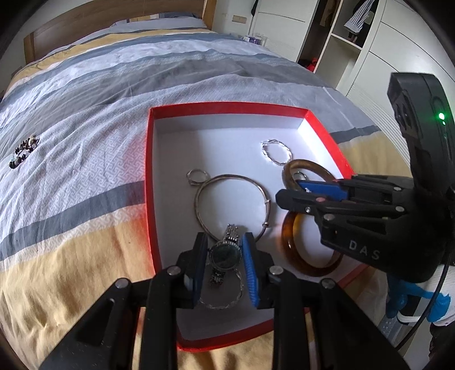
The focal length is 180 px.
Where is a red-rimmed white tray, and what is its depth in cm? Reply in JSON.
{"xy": [217, 138], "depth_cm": 19.3}
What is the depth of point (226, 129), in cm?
20.2
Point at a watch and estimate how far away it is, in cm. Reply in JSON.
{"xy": [225, 255], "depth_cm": 12.6}
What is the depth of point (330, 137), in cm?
18.2
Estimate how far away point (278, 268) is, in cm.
7.9
